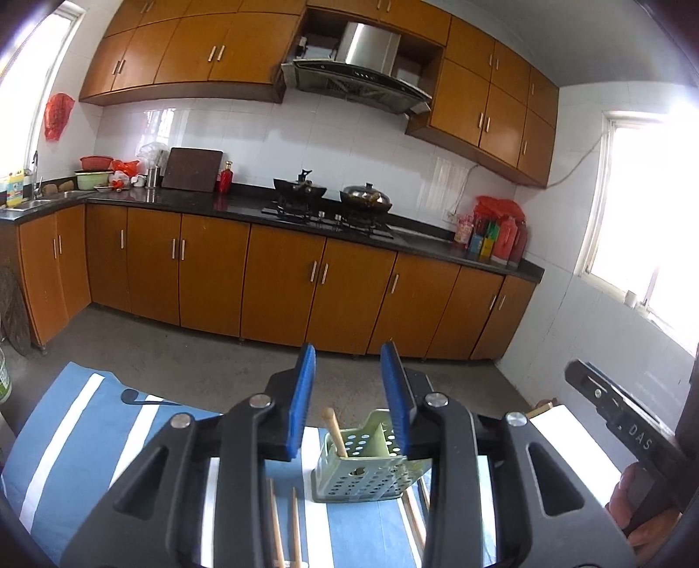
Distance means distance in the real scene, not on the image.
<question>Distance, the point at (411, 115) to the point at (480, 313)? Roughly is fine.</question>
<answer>Roughly 1.4m.</answer>
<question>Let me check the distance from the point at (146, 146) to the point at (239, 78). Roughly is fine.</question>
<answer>Roughly 0.9m.</answer>
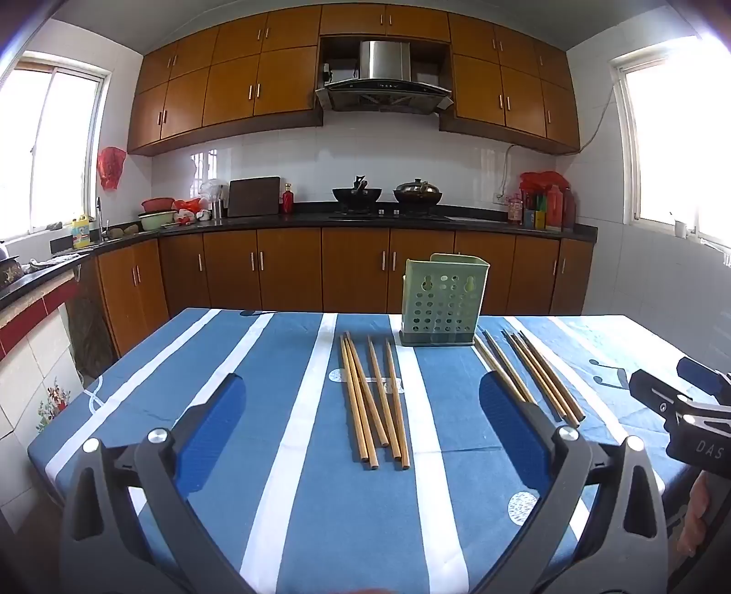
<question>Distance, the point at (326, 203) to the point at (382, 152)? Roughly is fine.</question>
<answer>Roughly 0.6m.</answer>
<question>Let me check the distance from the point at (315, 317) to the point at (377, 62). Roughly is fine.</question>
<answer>Roughly 1.8m.</answer>
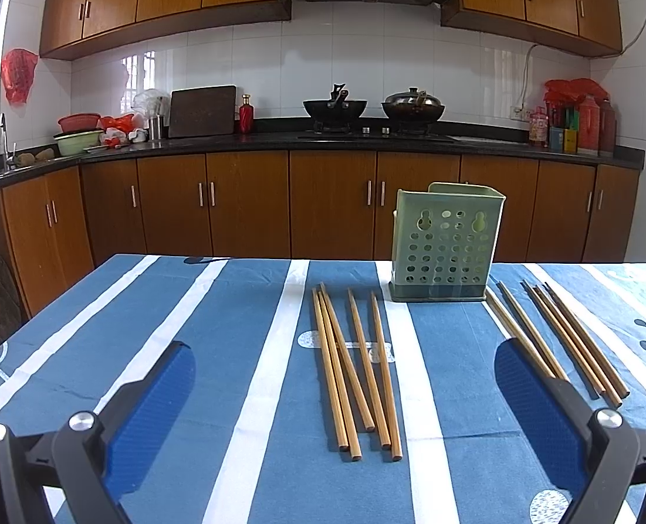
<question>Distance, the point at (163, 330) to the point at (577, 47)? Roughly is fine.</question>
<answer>Roughly 2.5m.</answer>
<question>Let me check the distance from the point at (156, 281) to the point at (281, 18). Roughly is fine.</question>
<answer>Roughly 1.9m.</answer>
